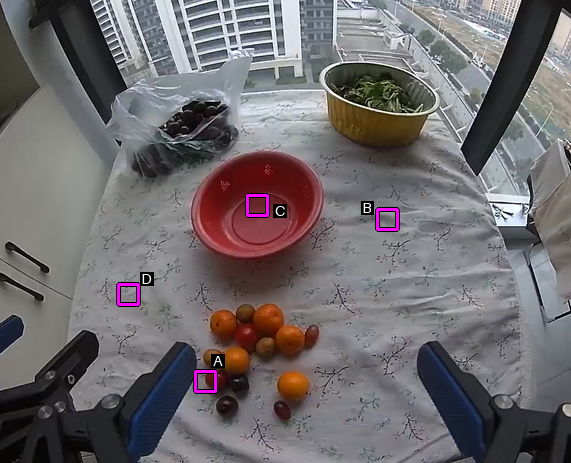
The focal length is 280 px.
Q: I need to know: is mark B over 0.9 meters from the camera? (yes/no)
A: no
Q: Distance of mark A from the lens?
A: around 0.309 meters
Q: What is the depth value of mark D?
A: around 0.396 meters
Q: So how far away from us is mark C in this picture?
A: around 0.455 meters
